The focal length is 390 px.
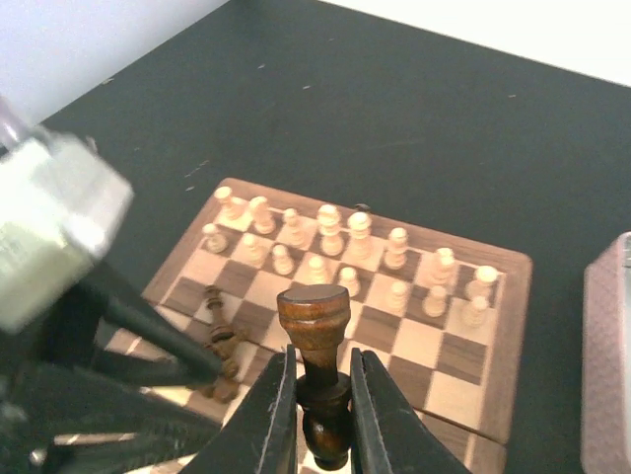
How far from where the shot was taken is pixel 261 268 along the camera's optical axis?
1.069ft

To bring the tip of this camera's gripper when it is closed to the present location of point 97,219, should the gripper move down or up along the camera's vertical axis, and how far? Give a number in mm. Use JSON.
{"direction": "up", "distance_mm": 38}

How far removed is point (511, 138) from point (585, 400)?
0.872ft

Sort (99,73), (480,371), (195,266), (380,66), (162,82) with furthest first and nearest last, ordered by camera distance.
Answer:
1. (99,73)
2. (162,82)
3. (380,66)
4. (195,266)
5. (480,371)

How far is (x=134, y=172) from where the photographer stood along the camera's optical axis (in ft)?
1.464

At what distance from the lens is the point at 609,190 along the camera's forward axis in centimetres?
36.2

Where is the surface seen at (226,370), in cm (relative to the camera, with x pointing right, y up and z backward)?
(-6.0, -9.3, -26.9)

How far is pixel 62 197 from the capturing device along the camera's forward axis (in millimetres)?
98

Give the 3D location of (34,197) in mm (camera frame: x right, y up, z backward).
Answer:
(-69, 10, -95)

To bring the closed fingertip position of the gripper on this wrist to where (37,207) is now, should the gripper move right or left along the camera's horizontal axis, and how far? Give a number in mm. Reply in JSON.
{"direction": "left", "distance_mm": 71}

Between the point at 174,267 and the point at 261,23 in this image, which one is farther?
the point at 261,23

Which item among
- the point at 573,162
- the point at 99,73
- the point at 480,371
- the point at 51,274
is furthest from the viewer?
the point at 99,73

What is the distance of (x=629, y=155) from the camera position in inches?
15.09

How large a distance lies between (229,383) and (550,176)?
1.161 ft

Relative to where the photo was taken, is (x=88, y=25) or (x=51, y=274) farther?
(x=88, y=25)

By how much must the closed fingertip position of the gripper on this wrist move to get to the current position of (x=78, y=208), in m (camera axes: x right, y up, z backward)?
(-0.064, 0.041, -0.005)

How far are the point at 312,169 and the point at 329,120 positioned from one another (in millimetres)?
80

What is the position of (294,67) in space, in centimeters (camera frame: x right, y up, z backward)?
(-2.4, 23.5, -53.1)

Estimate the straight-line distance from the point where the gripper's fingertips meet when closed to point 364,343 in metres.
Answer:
0.193

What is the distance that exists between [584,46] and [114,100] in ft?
2.035

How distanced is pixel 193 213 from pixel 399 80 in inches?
12.08

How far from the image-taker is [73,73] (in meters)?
0.599

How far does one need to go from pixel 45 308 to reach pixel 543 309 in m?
0.329

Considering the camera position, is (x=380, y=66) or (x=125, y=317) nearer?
(x=125, y=317)

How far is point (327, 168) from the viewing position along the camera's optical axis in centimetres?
41.6

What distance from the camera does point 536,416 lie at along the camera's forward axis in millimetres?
264

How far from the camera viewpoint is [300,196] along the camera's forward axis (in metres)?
0.367
